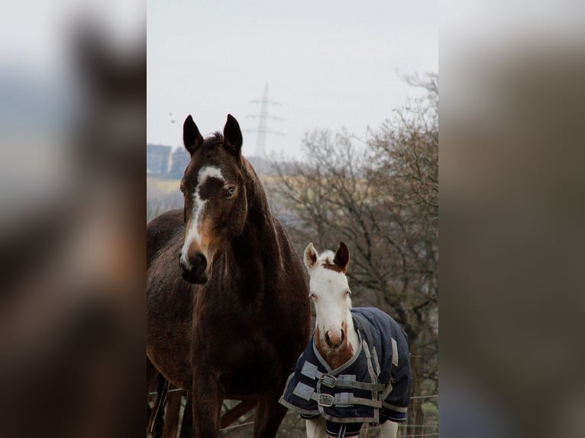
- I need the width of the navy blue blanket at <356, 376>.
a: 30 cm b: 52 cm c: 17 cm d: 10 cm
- b
